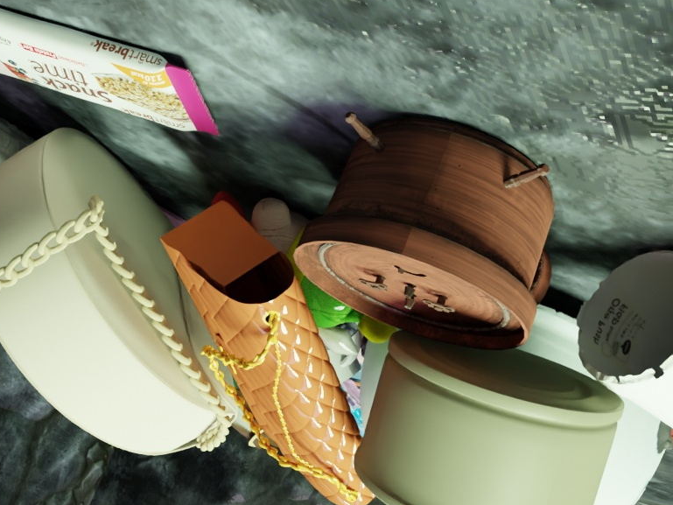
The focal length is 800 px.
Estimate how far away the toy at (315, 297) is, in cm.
55.1
